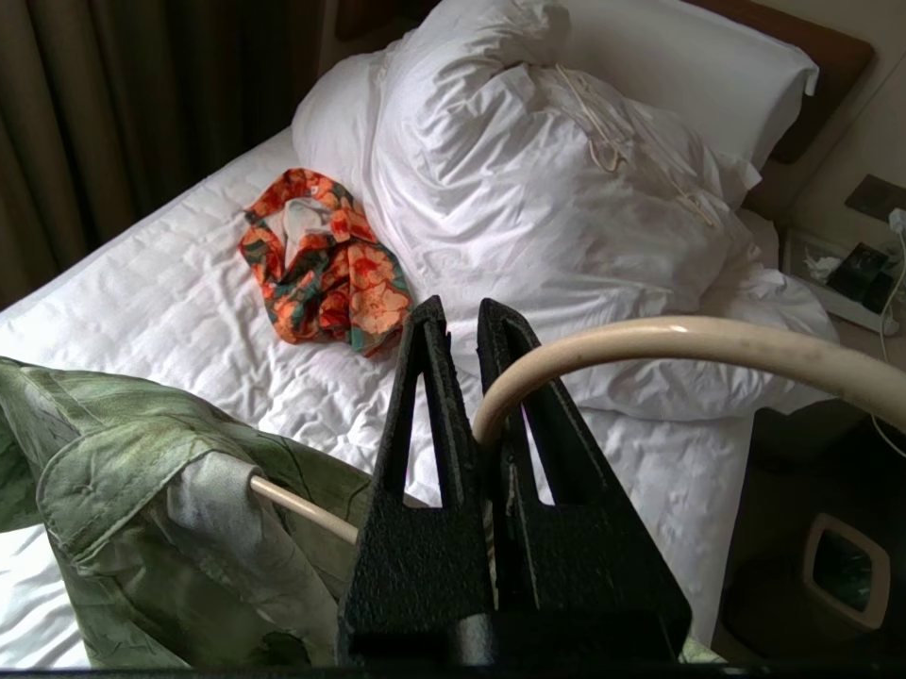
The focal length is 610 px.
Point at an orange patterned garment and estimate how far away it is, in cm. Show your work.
Location: (324, 259)
Edges: (262, 296), (379, 241)
Size in the image = √((379 - 262)² + (296 - 241)²) = 129 px
Actual size ≈ 23.0 cm
Distance from the camera = focal length × actual size / size in the image = 610 × 23.0 / 129 = 108.8 cm
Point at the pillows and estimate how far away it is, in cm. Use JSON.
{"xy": [681, 70], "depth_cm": 122.3}
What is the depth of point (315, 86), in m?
1.344
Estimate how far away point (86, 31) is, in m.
1.486
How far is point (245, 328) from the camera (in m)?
1.045
